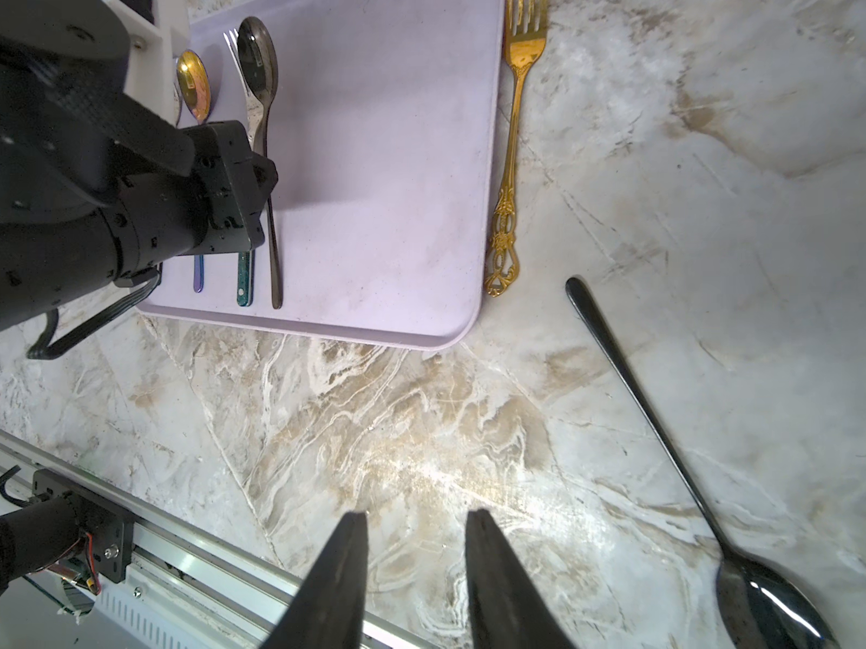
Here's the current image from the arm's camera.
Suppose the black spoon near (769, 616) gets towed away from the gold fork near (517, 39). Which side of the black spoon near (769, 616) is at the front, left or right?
right
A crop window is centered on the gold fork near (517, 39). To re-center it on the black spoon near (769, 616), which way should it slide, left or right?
right
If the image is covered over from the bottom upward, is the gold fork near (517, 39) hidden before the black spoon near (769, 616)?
no
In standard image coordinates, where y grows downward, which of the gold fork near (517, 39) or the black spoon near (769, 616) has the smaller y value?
the gold fork
